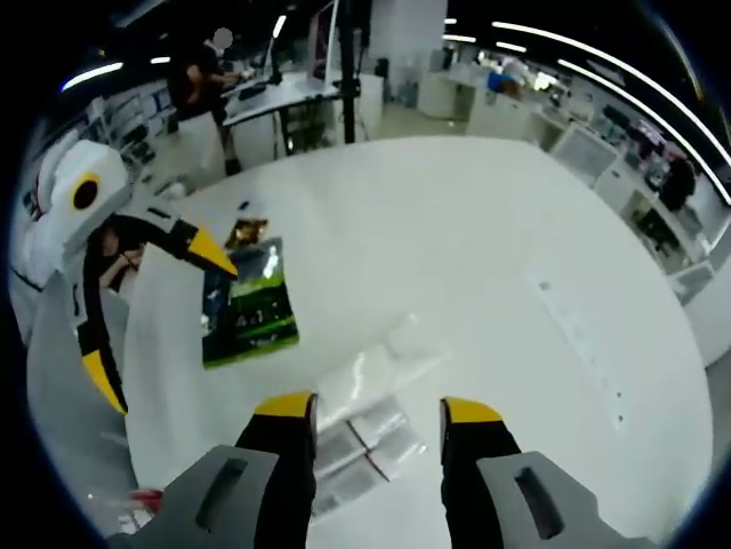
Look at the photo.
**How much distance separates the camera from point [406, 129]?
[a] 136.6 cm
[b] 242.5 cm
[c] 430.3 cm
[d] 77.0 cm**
b

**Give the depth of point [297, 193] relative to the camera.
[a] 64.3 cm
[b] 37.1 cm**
b

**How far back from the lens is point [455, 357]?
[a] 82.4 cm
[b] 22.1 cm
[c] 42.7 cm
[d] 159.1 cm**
b

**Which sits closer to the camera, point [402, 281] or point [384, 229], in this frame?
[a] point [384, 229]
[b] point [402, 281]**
b

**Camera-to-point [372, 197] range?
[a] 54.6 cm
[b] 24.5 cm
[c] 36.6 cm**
c

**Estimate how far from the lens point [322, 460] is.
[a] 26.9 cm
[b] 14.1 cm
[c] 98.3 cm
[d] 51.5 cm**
b

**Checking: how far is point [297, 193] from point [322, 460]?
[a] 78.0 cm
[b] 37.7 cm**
b

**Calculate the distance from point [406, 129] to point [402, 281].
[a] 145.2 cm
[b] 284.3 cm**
b

